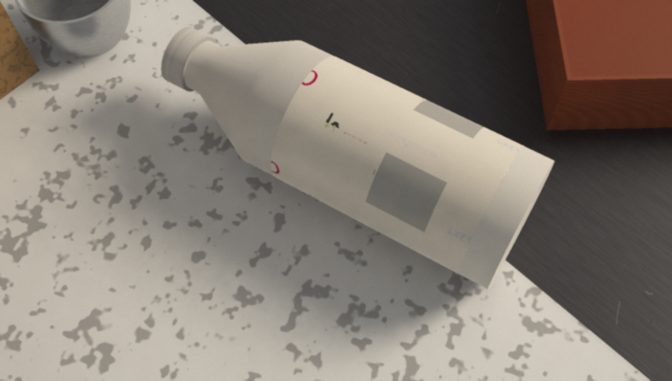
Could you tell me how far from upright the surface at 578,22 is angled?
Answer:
approximately 90 degrees
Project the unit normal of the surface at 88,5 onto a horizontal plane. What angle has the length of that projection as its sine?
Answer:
approximately 0 degrees
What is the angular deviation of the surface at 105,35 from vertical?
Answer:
approximately 9 degrees
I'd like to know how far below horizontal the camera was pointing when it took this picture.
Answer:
approximately 63 degrees
